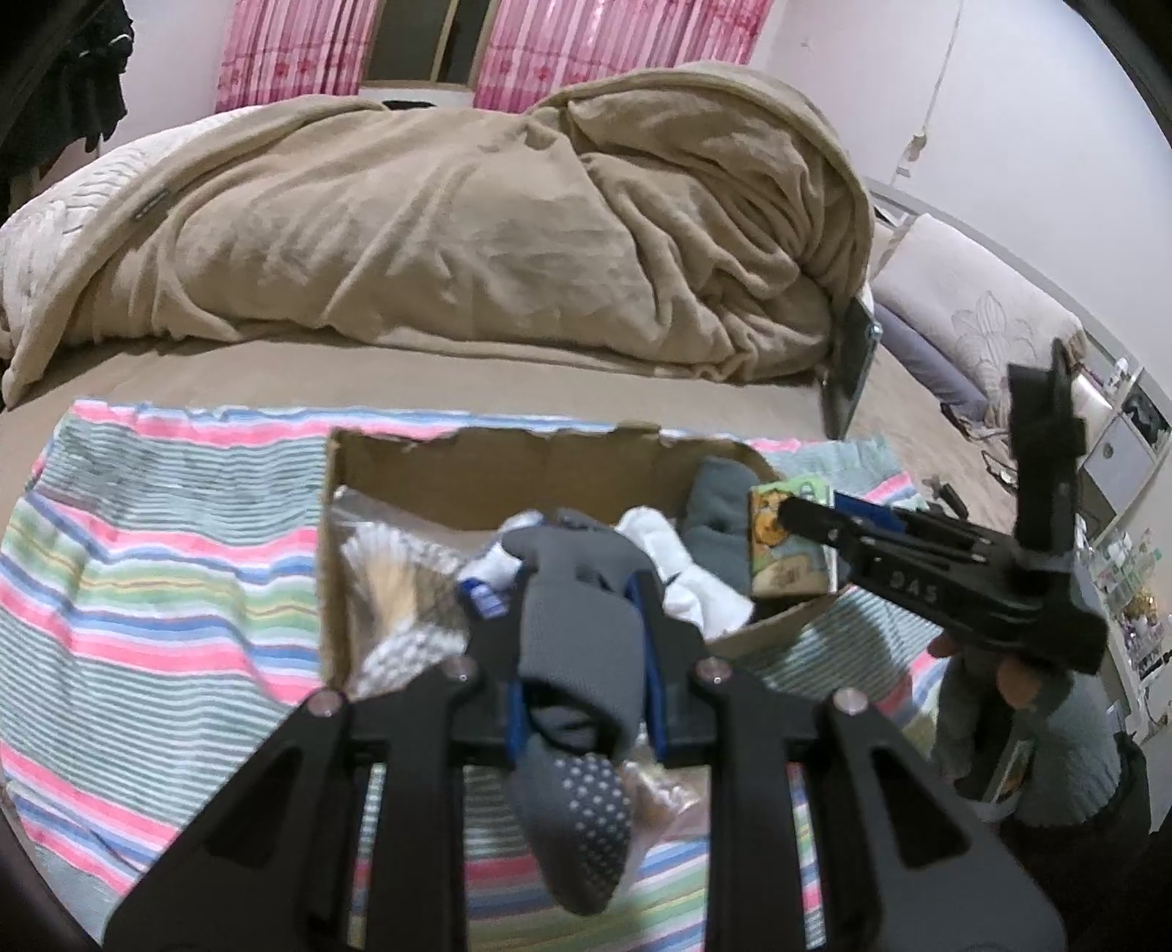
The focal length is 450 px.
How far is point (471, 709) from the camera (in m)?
0.072
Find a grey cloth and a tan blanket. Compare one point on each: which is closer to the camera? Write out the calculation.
Grey cloth: at (714, 533), depth ≈ 23.9 cm
Tan blanket: at (681, 220), depth ≈ 42.1 cm
Compare the depths: 23.9 < 42.1
Answer: grey cloth
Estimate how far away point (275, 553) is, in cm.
20.6
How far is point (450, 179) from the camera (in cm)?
35.9
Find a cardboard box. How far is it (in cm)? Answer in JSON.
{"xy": [466, 480], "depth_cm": 22.1}
